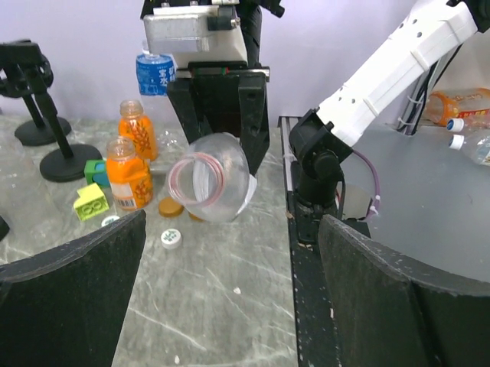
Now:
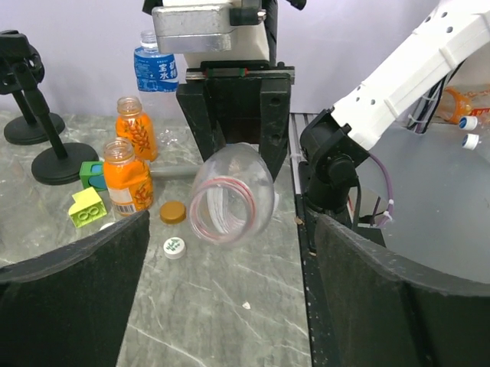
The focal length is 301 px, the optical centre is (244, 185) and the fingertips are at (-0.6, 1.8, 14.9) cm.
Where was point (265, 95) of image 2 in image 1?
[242, 90]
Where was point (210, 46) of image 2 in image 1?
[191, 47]
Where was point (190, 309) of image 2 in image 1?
[184, 293]
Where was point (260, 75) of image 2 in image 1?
[238, 73]
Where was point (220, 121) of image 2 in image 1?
[207, 115]
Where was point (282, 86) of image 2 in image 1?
[257, 83]
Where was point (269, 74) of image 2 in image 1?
[246, 73]
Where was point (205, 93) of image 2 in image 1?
[191, 89]
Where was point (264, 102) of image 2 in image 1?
[242, 96]
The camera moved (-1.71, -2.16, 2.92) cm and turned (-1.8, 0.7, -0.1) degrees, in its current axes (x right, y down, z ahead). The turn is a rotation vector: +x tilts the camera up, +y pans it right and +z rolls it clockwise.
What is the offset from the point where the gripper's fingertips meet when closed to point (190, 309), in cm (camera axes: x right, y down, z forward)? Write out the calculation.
In image 1: (184, 293)
Lens distortion: small
With the camera's turn undone = (184, 293) rotated by (1.8, -0.7, 0.1) degrees = (181, 283)
Shift in y = 283 - 309 = -26 px
Pixels from centre = 283 - 185 = 98 px
Depth = (focal length * move down - pixels from centre * move ahead) / shift = (301 * (-2.16) - 98 * 2.92) / (-26) = (-650.16 - 286.16) / (-26) = -936.32 / (-26) = 36.0 cm
Right of the camera ~ -6.5 cm
Down from the camera ~ 15.0 cm
From the fingertips = (right, down, depth) - fingertips = (-6.5, 15.0, 36.0) - (-0.6, 1.8, 14.9) = (-5.9, 13.2, 21.1) cm
Between the fingers? no
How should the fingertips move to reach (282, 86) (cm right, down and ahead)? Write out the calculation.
In image 1: (257, 83)
Lens distortion: small
With the camera's turn undone = (257, 83) rotated by (1.8, -0.7, 0.1) degrees = (254, 72)
Shift in x = 254 - 282 = -28 px
Pixels from centre = 254 - 244 = 10 px
Depth = (focal length * move right - pixels from centre * move ahead) / shift = (301 * (-1.71) - 10 * 2.92) / (-28) = (-514.71 - 29.2) / (-28) = -543.91 / (-28) = 19.4 cm
Right of the camera = (x - centre x) * depth / focal length = (282 - 244) * 19.4 / 301 = 2.4 cm
Down from the camera = (y - centre y) * depth / focal length = (86 - 185) * 19.4 / 301 = -6.4 cm
From the fingertips = (right, down, depth) - fingertips = (2.4, -6.4, 19.4) - (-0.6, 1.8, 14.9) = (3.0, -8.2, 4.5) cm
Between the fingers? no
